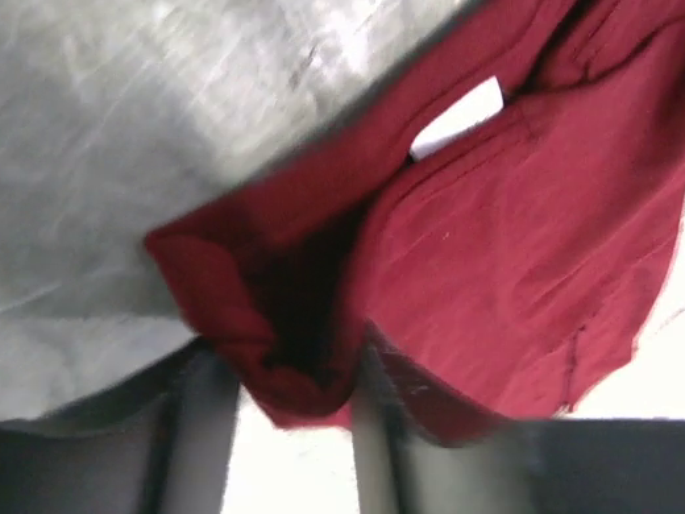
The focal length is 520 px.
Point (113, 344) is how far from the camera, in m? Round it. 0.13 meters
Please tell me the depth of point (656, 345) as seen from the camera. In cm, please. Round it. 71 centimeters
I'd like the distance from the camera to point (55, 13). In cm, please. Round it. 8 centimeters
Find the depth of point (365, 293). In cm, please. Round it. 14 centimeters
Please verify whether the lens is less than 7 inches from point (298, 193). Yep
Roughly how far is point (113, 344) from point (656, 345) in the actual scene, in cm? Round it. 76 centimeters
